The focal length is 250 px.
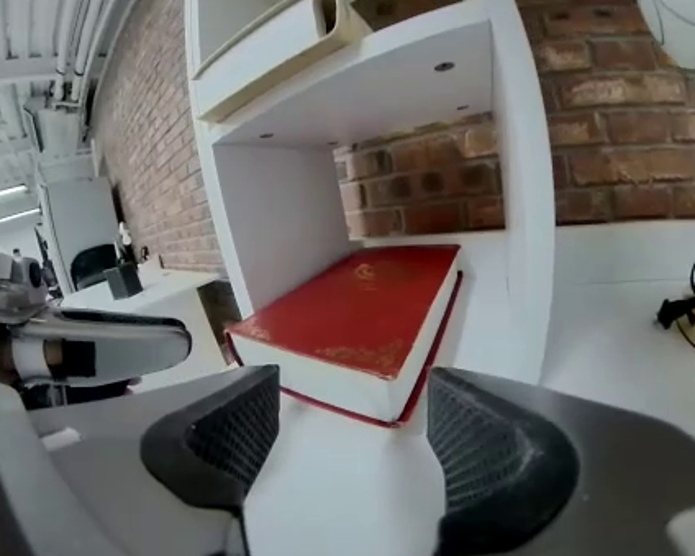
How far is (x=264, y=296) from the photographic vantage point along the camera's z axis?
0.286 m

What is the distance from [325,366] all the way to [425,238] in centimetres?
28.8

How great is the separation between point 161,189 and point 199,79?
113.9 centimetres

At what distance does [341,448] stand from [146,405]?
139mm

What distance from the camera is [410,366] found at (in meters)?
0.157

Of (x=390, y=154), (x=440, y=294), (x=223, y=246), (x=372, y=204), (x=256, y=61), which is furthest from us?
(x=372, y=204)

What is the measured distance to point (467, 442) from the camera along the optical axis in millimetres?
81

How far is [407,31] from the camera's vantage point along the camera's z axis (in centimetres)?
9.5

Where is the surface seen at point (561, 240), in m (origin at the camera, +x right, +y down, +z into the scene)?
(0.291, -0.043, 0.271)

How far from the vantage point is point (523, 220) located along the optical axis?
119 mm

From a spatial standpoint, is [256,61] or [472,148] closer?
[256,61]

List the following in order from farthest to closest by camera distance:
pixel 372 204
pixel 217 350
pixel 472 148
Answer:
1. pixel 217 350
2. pixel 372 204
3. pixel 472 148

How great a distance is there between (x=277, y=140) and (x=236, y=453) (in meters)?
0.289

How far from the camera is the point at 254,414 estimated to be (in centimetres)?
9.4

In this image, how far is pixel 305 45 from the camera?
114 mm

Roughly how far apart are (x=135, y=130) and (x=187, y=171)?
0.756 metres

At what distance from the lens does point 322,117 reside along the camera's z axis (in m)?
0.206

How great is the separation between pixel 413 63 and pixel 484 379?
7.19 inches

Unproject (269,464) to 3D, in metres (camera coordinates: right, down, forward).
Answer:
(-0.055, 0.134, 0.155)

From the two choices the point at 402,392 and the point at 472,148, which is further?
the point at 472,148

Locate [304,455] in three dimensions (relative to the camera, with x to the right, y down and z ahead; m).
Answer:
(-0.031, 0.126, 0.160)

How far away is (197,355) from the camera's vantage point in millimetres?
787

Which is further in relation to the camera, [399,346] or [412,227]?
[412,227]
